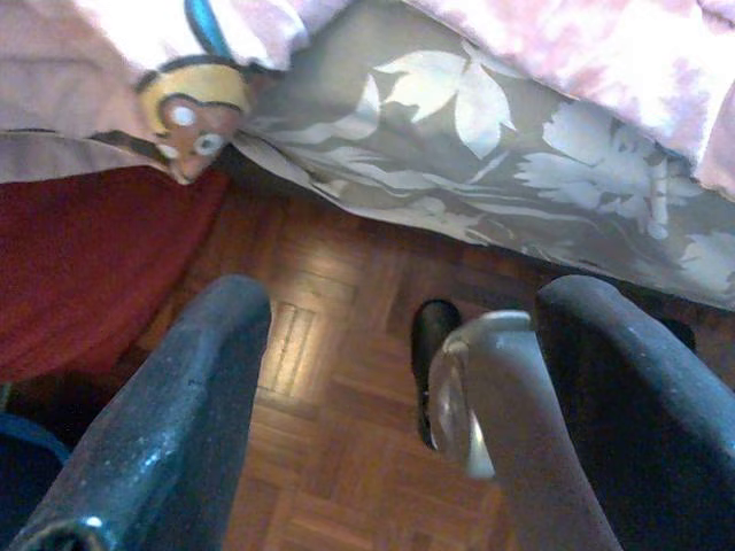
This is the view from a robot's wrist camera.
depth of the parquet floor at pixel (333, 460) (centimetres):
65.6
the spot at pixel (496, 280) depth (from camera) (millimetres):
628
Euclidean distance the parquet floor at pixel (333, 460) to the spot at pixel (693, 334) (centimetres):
51.3
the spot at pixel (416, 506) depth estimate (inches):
25.3
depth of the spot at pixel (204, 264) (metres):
0.677
